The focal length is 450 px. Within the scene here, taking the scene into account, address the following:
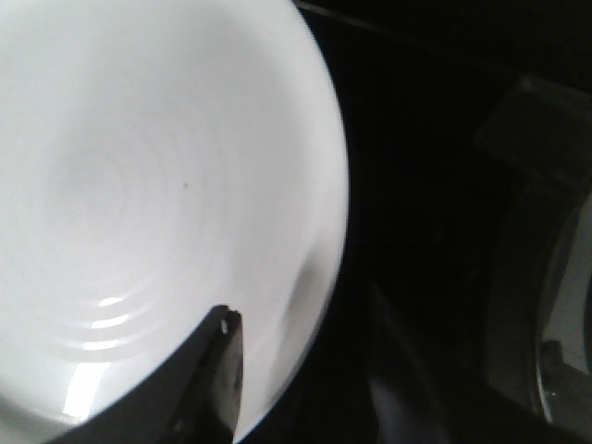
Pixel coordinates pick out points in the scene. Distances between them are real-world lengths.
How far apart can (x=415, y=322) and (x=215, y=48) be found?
0.104m

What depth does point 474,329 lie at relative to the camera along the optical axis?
5.03 inches

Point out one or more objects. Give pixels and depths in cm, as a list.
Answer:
- plate [139, 184]: 15.4 cm

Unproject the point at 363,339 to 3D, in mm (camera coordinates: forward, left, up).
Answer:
(138, -21, -39)

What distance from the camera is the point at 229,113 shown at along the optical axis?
146mm

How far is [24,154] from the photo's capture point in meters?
0.162

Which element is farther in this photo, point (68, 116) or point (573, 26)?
point (68, 116)

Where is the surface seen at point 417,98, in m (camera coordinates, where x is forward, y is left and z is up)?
(0.138, -0.038, 0.034)

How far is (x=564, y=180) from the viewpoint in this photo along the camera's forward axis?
0.400ft

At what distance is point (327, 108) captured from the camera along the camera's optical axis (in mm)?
128

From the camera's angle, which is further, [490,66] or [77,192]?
[77,192]

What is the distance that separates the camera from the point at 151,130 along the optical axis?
153mm

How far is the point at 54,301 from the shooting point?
0.158m

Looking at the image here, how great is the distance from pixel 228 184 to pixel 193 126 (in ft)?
0.075

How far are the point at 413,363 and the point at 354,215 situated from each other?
0.063 m

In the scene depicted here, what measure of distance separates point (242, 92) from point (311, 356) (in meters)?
0.086

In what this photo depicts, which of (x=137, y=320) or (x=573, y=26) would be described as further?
(x=137, y=320)

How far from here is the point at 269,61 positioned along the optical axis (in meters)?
0.137
